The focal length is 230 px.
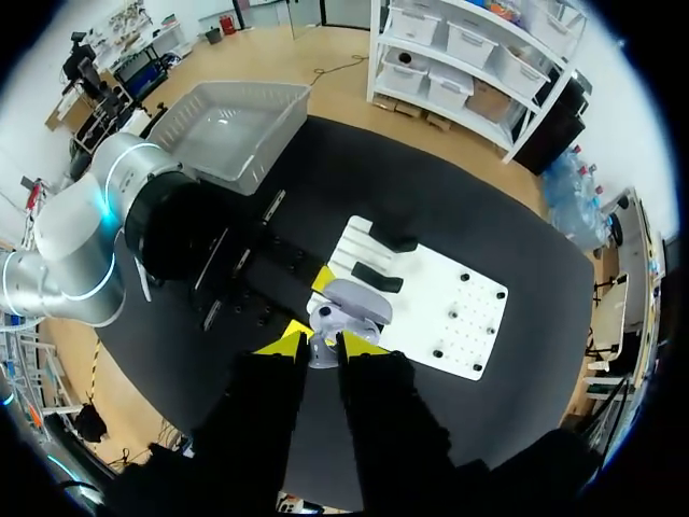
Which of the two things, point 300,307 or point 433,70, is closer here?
point 300,307

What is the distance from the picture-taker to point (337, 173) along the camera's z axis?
1.215 feet

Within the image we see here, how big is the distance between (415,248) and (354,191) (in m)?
0.139

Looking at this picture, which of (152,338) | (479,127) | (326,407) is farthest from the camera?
(479,127)

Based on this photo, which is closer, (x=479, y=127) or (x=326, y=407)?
(x=326, y=407)

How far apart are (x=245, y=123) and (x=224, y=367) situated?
0.484m

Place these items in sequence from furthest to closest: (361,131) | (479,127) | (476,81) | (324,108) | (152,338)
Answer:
1. (324,108)
2. (479,127)
3. (476,81)
4. (361,131)
5. (152,338)

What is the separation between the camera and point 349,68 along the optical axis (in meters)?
1.605

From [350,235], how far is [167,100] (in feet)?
9.804

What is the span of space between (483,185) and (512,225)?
9.6cm

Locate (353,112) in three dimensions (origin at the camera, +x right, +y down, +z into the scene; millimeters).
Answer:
(163, -995, 1410)

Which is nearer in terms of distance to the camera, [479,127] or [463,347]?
[463,347]

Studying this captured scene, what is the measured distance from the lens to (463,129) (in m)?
1.344

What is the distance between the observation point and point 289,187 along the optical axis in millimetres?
367

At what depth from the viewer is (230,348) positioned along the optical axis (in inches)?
11.59

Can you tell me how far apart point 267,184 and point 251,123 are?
188 mm

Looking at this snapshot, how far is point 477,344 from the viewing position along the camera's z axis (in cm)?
27.3

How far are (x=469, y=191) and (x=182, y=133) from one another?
656 mm

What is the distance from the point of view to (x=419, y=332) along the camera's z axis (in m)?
0.287

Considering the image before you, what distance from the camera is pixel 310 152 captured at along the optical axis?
387 millimetres

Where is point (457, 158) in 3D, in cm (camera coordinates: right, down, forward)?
(84.4, -62.0, 126.6)

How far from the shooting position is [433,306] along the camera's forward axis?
0.296 meters

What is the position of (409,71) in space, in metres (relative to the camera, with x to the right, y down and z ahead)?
(0.497, -1.137, 1.039)
